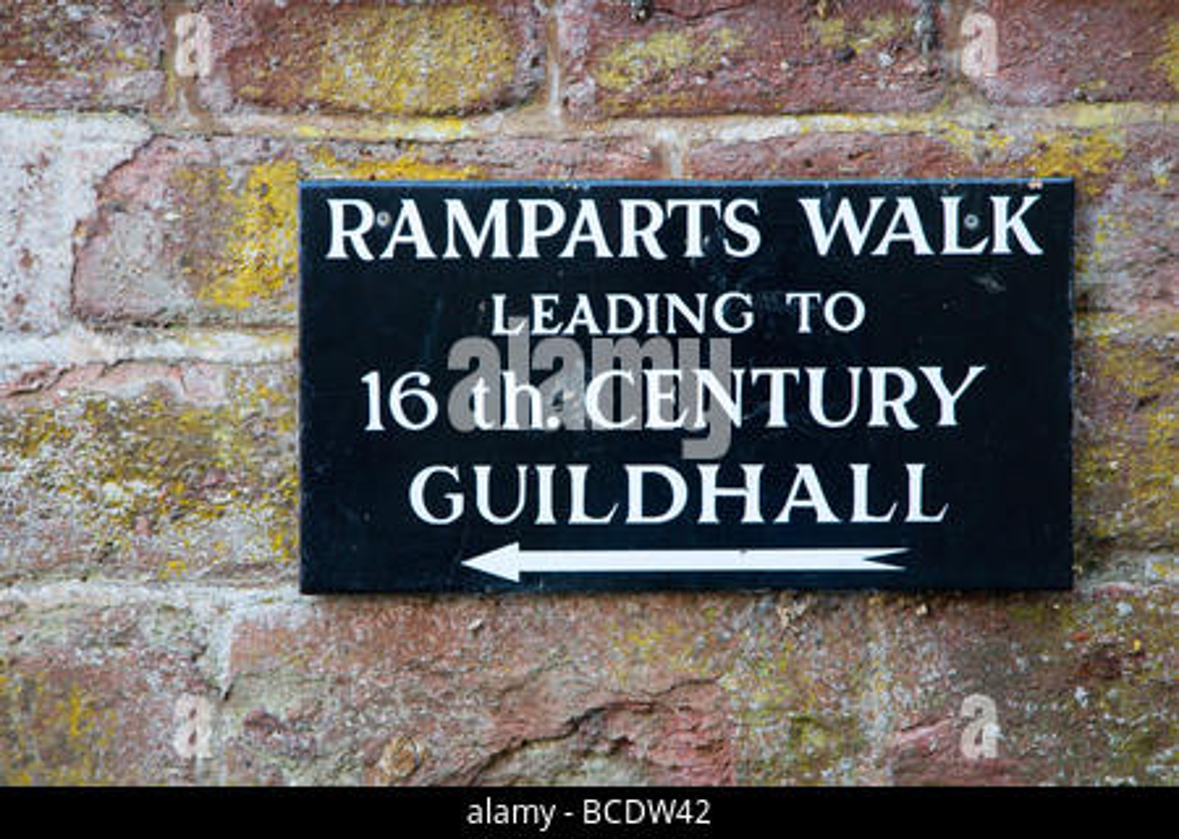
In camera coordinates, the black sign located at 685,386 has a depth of 57.7 centimeters.
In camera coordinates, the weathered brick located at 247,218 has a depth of 58.5 centimeters.
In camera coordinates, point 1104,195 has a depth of 58.0 centimeters.
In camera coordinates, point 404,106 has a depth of 58.4 centimeters.
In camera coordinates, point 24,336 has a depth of 58.5 centimeters.
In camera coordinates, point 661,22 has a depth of 58.3 centimeters.
